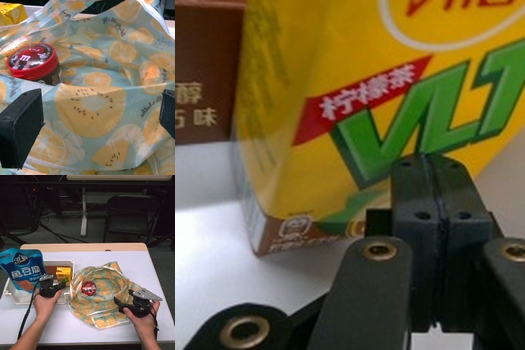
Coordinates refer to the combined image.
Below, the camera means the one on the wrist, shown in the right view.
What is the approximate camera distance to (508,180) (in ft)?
0.388

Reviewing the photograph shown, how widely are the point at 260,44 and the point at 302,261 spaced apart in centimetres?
6.5

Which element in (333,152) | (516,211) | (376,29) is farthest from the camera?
(516,211)

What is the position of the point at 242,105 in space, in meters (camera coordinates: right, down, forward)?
(-0.027, -0.018, 0.110)

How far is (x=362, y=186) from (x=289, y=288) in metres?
0.039

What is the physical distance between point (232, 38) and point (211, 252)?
58mm

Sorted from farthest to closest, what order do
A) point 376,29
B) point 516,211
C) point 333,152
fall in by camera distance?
point 516,211 > point 333,152 > point 376,29

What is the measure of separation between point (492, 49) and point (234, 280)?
8.9 centimetres

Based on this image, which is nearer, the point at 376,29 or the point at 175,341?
the point at 376,29

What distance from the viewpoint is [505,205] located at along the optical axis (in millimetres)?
119

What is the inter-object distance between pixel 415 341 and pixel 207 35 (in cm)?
10.0

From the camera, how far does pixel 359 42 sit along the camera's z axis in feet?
0.214

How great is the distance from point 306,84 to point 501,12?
0.036 m

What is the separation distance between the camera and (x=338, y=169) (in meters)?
0.094

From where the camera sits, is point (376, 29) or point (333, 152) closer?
point (376, 29)

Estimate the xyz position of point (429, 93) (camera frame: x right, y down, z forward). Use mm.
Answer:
(16, -16, 82)

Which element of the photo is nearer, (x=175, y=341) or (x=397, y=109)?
(x=397, y=109)

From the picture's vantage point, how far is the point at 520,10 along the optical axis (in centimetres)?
7.0

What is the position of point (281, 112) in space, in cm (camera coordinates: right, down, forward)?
(-1.3, -1.2, 8.2)

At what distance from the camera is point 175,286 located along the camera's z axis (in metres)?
0.112

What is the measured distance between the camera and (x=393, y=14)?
0.062m

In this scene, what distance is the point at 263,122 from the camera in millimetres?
93

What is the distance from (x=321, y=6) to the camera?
0.062m
